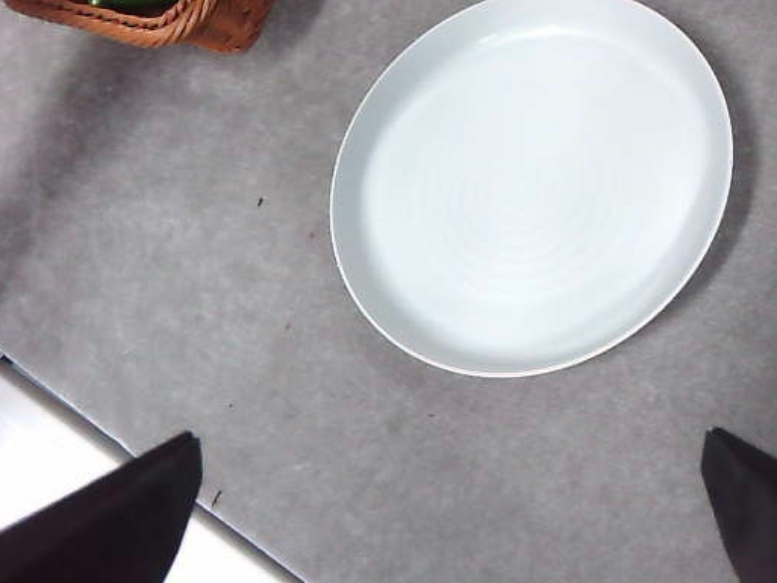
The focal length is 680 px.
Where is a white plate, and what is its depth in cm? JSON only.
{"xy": [535, 165], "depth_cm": 32.0}
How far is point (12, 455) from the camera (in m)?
0.406
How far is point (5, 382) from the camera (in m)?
0.424
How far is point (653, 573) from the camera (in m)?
0.260
